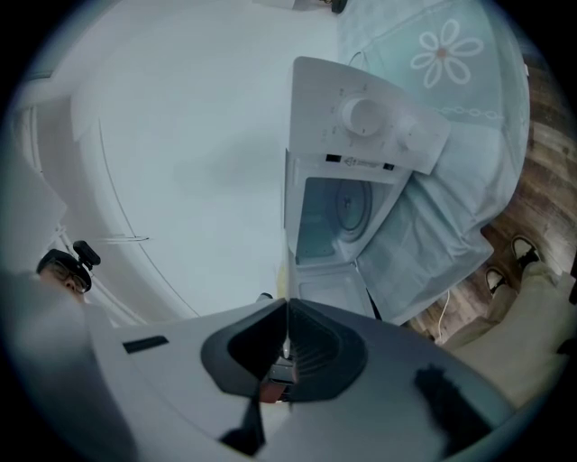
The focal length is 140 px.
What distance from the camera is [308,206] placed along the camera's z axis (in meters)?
0.555

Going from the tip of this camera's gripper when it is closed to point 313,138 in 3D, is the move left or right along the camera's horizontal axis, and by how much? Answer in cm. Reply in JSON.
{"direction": "right", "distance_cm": 3.2}

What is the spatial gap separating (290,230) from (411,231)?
25.0 centimetres

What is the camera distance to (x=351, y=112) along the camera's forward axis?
0.099 metres

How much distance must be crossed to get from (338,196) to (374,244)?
0.210 metres

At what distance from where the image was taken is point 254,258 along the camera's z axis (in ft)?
2.953

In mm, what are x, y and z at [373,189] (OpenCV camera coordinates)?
(193, -92, 275)

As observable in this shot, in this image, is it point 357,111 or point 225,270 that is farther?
point 225,270

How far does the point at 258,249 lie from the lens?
86.0 centimetres

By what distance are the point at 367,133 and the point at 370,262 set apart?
1.125 feet

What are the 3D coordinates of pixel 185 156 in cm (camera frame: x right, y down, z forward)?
(-51.6, -36.2, 53.3)

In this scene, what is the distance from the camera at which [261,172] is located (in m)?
0.622

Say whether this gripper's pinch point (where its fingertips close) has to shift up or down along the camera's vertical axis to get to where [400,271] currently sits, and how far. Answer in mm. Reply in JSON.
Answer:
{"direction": "down", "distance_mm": 40}

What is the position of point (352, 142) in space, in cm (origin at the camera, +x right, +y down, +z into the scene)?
(7.2, -9.8, 12.9)

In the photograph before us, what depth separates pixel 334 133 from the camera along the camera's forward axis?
122 mm

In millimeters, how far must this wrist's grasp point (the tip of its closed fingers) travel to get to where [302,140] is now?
149

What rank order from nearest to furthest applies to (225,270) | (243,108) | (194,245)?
(243,108), (194,245), (225,270)

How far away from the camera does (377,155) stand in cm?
14.2

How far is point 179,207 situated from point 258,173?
1.667 ft

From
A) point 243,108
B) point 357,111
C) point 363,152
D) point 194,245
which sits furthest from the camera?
point 194,245

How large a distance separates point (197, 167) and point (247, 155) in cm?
26.2

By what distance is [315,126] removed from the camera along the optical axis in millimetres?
117

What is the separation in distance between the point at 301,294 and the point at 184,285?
1.308m

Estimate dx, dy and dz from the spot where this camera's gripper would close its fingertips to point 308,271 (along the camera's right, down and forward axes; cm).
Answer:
(6.6, 7.2, 28.9)

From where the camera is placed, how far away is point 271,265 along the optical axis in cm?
95.2

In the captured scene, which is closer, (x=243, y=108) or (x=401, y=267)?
(x=401, y=267)

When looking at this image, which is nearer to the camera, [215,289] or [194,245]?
[194,245]
